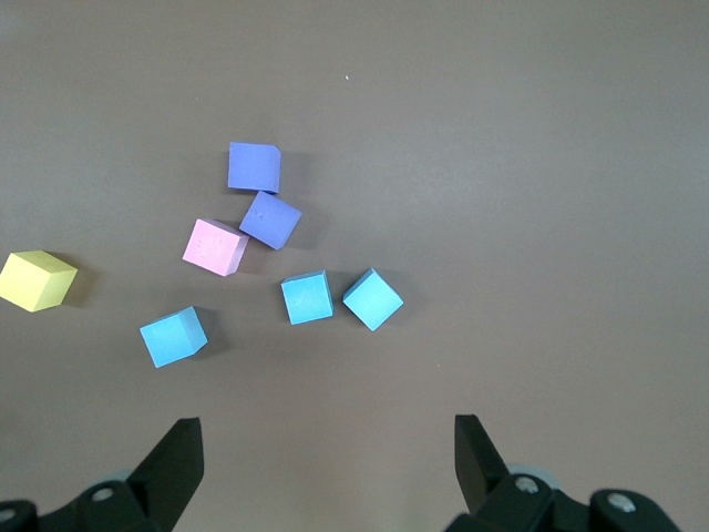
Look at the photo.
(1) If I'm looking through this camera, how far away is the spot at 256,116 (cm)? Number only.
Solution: 62.1
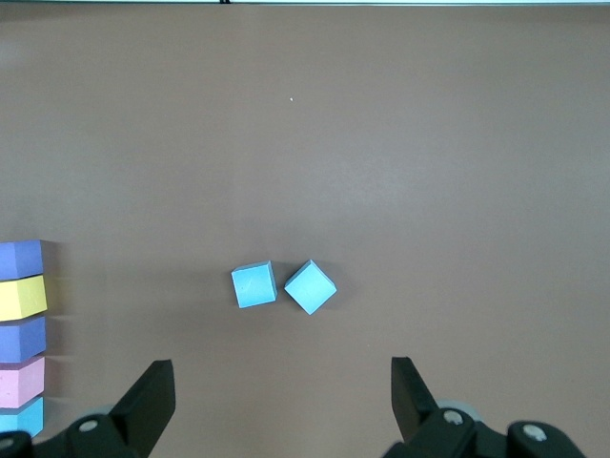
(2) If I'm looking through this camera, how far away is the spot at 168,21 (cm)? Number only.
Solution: 62.7
